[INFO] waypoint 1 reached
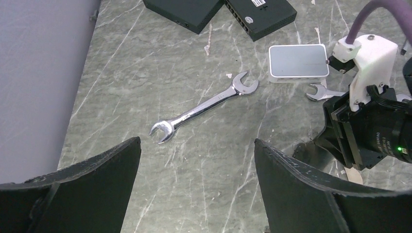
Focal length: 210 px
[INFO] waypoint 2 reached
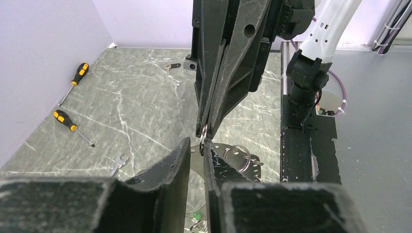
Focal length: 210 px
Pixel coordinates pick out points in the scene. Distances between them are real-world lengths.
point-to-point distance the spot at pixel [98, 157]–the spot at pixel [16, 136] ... 26 cm
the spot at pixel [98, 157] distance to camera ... 54 cm
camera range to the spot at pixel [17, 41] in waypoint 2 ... 56 cm
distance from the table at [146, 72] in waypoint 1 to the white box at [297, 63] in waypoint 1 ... 30 cm
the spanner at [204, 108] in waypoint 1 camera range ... 40 cm
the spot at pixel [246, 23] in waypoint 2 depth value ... 14 cm
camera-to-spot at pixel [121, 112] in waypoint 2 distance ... 63 cm
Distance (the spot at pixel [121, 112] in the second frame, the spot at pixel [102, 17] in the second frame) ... 47 cm
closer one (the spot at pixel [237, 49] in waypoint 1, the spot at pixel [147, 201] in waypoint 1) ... the spot at pixel [147, 201] in waypoint 1
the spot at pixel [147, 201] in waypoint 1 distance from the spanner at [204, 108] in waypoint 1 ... 19 cm
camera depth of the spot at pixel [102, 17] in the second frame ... 84 cm
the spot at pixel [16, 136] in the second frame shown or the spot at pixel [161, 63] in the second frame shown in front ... the spot at pixel [16, 136] in the second frame shown
